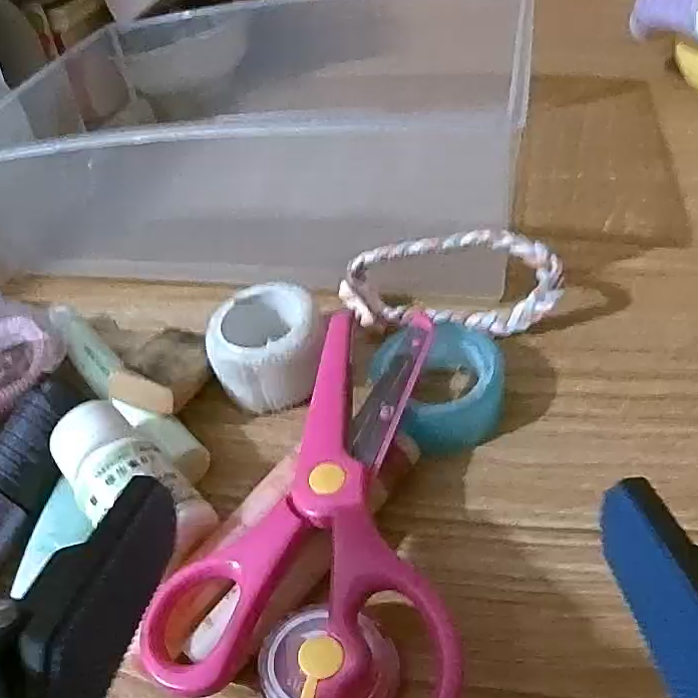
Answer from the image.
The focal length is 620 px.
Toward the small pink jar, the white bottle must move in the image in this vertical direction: down.
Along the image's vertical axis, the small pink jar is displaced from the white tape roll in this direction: down.
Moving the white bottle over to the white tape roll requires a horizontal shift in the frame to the right.
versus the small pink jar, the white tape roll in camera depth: farther
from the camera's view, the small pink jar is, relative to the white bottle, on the right.
